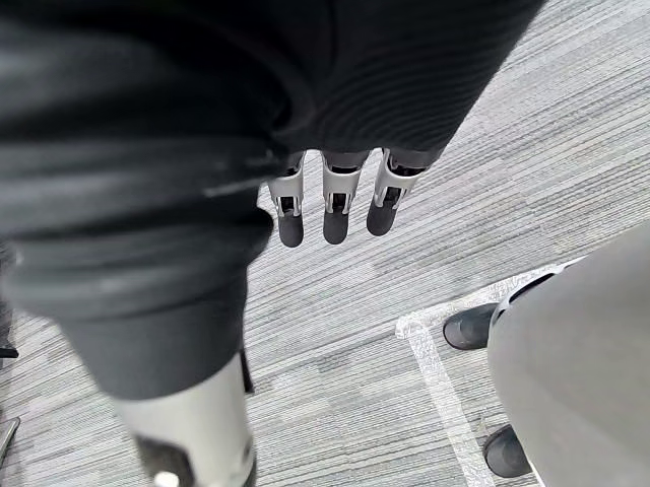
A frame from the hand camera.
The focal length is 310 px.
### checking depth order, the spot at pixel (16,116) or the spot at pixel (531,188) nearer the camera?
spot at pixel (16,116)

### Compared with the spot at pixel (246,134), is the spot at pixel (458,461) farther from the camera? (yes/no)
Yes.

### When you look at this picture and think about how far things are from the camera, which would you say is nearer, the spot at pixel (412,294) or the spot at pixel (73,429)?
spot at pixel (412,294)

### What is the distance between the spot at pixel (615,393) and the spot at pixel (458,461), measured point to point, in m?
0.482

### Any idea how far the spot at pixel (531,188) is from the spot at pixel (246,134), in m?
0.599

